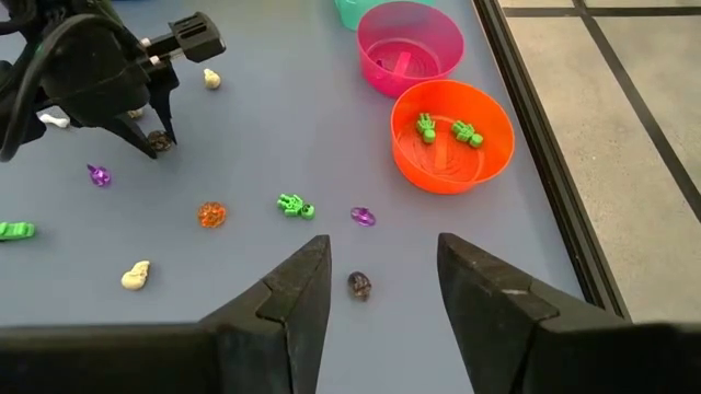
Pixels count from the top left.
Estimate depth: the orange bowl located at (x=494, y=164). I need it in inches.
13.6
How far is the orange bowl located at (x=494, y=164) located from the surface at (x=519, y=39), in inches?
64.7
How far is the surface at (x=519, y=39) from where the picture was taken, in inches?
65.9
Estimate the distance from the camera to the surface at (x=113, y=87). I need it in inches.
9.1
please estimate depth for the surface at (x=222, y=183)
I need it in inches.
13.3
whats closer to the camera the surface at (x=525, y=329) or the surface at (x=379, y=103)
surface at (x=525, y=329)
